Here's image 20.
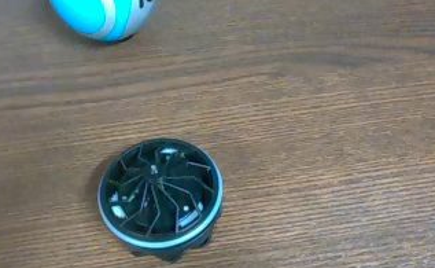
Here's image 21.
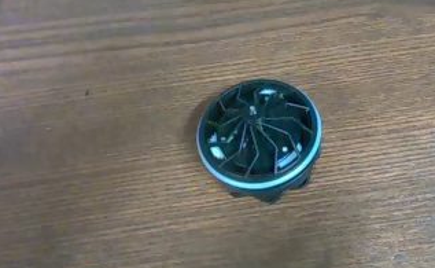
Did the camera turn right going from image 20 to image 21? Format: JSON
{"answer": "no"}
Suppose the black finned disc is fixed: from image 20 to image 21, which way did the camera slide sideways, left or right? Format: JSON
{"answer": "left"}
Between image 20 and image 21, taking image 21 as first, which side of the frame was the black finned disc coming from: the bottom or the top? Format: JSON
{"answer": "the top"}
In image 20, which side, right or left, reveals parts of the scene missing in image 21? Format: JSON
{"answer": "right"}
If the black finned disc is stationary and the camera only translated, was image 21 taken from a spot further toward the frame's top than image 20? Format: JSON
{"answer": "no"}
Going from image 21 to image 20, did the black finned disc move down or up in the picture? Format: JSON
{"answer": "down"}
